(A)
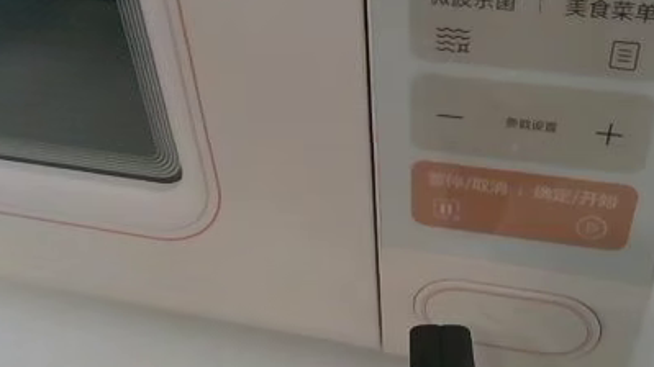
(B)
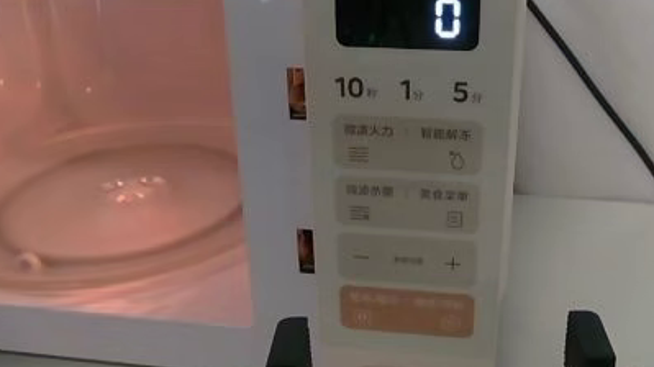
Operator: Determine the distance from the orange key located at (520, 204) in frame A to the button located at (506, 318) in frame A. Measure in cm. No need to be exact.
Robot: 5 cm
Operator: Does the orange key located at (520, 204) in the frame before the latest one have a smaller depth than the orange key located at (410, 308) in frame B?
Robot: yes
